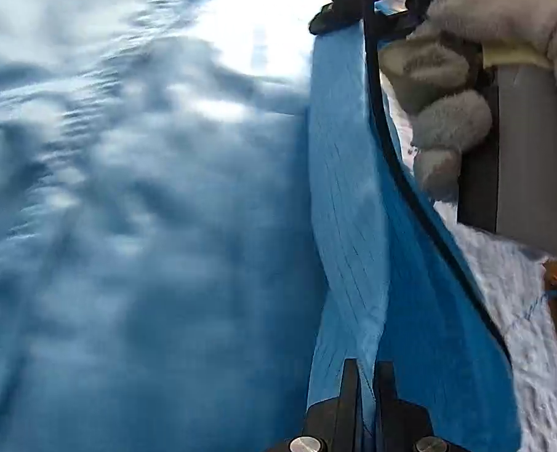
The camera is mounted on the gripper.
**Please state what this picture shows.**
The picture shows a large piece of blue fabric being held by dark gripper jaws at the bottom, with a gloved hand and a grey device at the upper right.

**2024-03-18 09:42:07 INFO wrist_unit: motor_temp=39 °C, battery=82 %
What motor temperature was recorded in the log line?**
The recorded motor temperature was 39 °C.

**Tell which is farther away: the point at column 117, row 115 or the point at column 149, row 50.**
point at column 149, row 50

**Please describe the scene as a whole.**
A large expanse of blue fabric fills most of the view, with bright light falling on its upper part and some motion blur on the left. Dark gripper jaws hold the fabric at the bottom, while a hand in a fuzzy, light-coloured glove is beside a grey device at the upper right. A whitish, textured surface is visible along the right side.

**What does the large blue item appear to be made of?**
It appears to be made of woven fabric.

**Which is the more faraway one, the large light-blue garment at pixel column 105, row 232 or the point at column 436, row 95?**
large light-blue garment at pixel column 105, row 232

